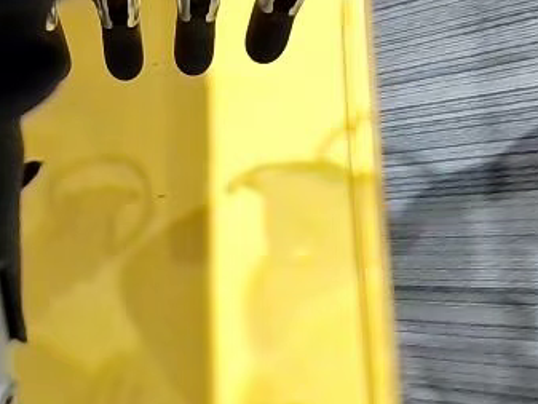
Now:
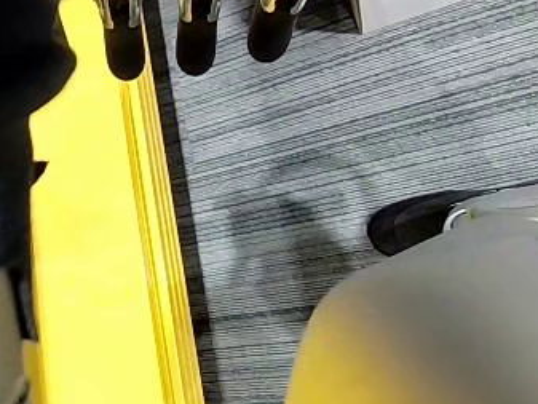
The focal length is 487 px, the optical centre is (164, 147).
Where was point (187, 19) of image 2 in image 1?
on the gripper
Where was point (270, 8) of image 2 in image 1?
on the gripper
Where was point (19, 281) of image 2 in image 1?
on the gripper
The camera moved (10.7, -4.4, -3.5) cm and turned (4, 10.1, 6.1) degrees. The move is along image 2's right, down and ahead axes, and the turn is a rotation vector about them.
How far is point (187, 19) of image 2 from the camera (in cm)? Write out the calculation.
In image 1: it moves with the camera, so can't triangulate
Depth ≈ 16.3 cm
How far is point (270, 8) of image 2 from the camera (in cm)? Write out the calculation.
In image 1: it moves with the camera, so can't triangulate
Depth ≈ 14.6 cm
